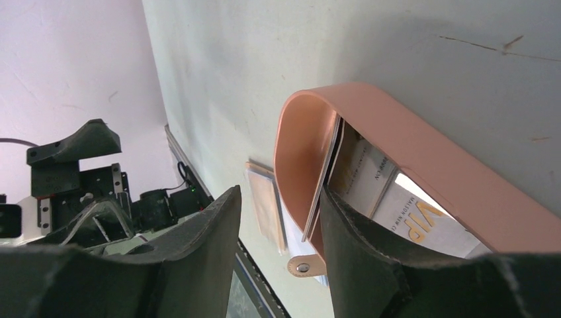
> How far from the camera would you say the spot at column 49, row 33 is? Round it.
Approximately 24 inches
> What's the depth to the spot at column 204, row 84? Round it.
Approximately 17 inches
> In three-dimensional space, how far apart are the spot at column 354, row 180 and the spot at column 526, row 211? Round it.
Approximately 3 inches
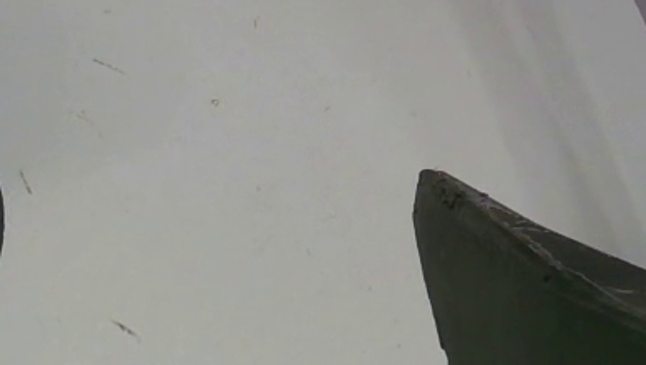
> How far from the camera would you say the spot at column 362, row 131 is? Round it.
Approximately 16 inches
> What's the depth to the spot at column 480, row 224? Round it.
Approximately 5 inches
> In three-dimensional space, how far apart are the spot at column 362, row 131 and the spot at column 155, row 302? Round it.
Approximately 6 inches
